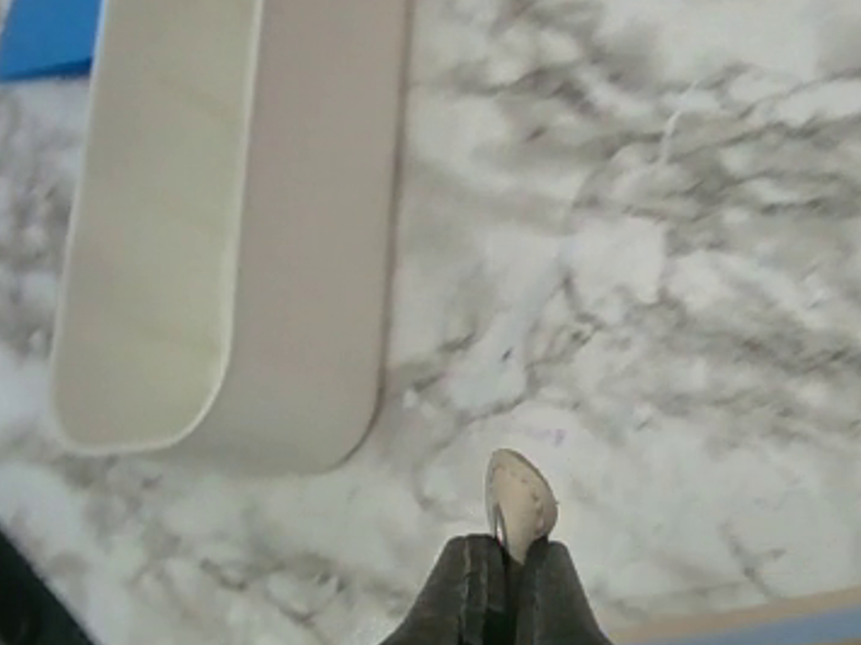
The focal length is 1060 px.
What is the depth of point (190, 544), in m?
0.458
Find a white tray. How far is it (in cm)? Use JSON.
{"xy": [275, 292], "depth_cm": 36.1}
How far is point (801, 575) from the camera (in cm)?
30.7
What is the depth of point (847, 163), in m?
0.324
